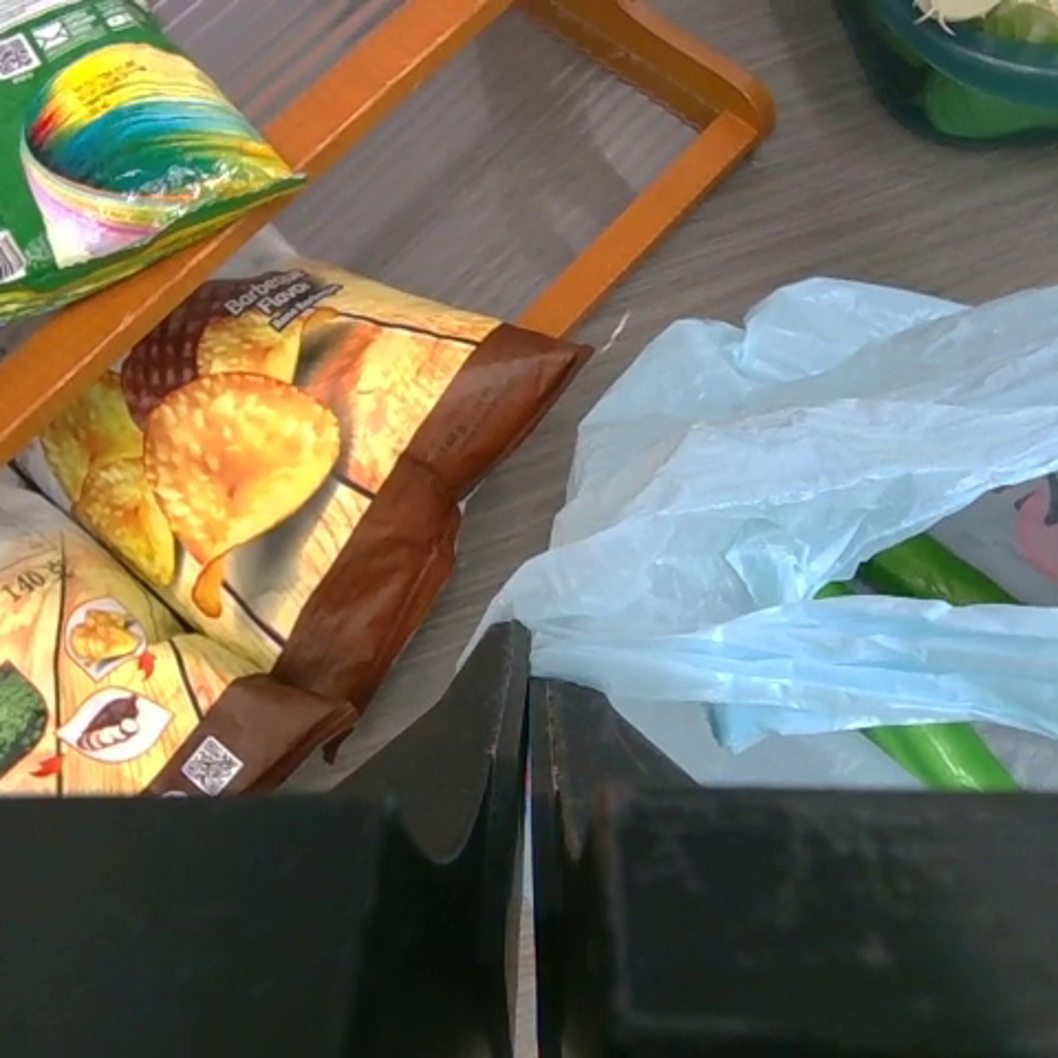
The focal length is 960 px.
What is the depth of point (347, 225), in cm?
45.1
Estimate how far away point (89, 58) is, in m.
0.26
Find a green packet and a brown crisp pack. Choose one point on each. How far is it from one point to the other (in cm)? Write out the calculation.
Green packet: pixel (1, 144), depth ≈ 25.5 cm
Brown crisp pack: pixel (272, 457), depth ≈ 32.8 cm
Gap across the image ≈ 9.6 cm
Depth gap = 32.8 − 25.5 = 7.3 cm
Straight-line distance = √(gap across the image² + depth gap²) = √(9.6² + 7.3²) = 12.1 cm
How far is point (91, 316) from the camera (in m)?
0.27
